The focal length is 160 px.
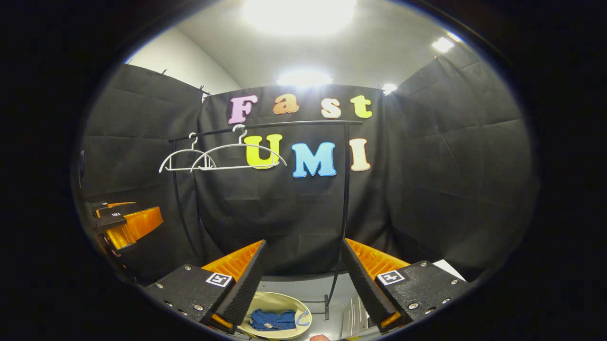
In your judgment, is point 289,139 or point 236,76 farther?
point 236,76

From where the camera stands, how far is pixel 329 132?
1173 mm

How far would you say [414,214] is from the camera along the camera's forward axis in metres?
0.78

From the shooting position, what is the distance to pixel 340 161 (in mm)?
1167

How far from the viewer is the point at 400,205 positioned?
0.93 meters

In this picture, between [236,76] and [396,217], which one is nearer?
[396,217]

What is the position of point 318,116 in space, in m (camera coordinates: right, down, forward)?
(0.114, -0.541, 1.177)

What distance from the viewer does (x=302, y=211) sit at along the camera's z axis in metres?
1.12

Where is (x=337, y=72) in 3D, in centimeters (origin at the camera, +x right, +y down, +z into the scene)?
(56.1, -198.7, 201.0)

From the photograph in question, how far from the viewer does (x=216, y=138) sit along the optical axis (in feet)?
3.65

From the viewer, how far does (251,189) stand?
110.2cm

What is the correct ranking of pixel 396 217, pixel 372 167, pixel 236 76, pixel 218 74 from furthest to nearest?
pixel 236 76 > pixel 218 74 > pixel 372 167 > pixel 396 217

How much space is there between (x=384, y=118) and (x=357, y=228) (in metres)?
1.09

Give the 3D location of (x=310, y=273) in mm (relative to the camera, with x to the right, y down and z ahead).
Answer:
(50, 996, 1065)

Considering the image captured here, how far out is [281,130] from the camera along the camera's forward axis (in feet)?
3.83

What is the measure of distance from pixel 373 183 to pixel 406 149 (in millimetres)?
410

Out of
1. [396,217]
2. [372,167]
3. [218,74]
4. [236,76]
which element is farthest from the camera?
[236,76]

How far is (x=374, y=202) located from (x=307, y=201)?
1.824 ft

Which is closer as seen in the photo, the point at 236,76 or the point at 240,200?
the point at 240,200

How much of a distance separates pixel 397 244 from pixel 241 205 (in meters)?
1.29

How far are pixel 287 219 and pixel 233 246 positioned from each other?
0.57 metres

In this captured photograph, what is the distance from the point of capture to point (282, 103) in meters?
1.17

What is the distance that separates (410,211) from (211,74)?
10.142ft
